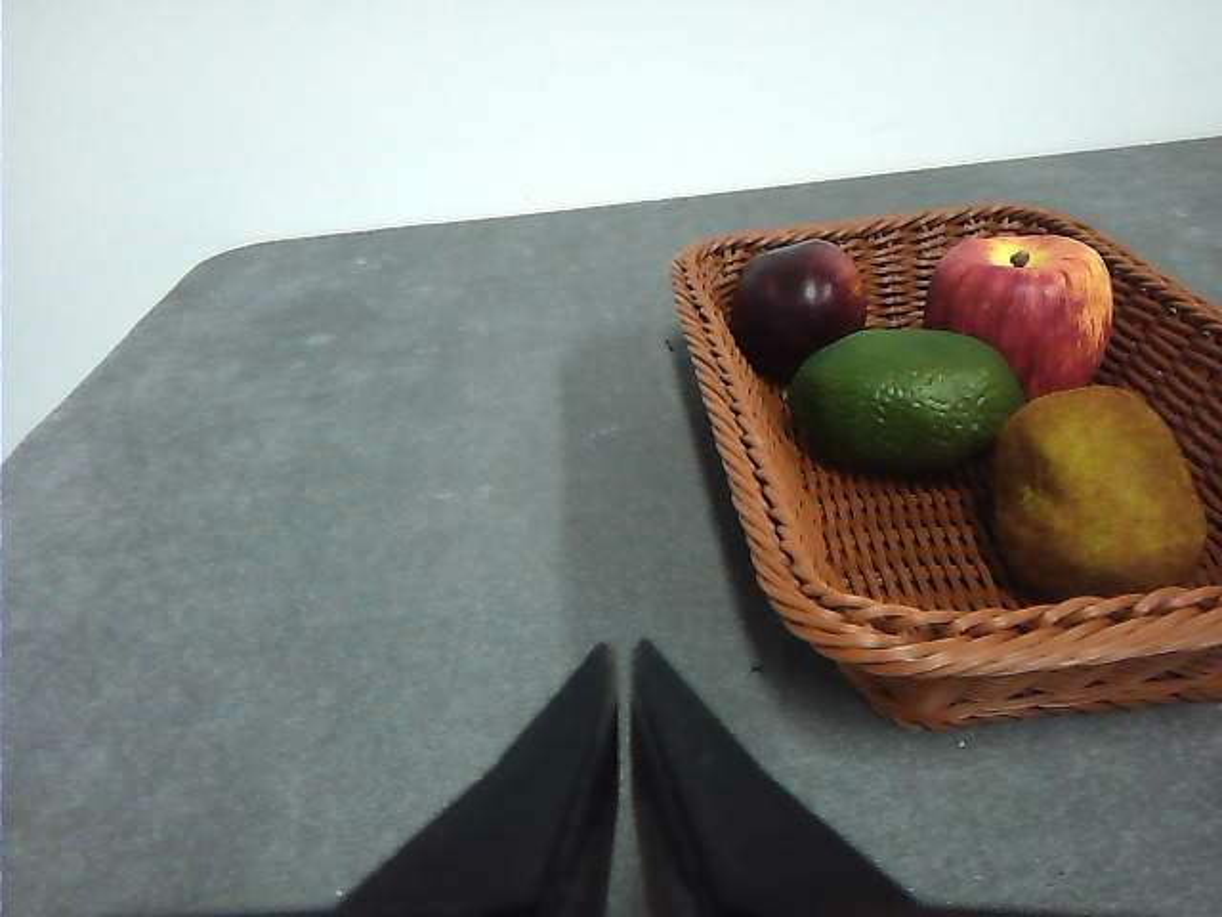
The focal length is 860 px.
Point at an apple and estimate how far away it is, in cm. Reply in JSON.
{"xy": [1028, 295], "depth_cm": 32.9}
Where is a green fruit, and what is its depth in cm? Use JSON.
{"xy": [892, 400], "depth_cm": 30.8}
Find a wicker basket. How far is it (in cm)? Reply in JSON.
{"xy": [881, 568], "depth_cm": 29.4}
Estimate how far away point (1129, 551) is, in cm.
24.1
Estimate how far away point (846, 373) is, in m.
0.320
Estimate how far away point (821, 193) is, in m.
0.684
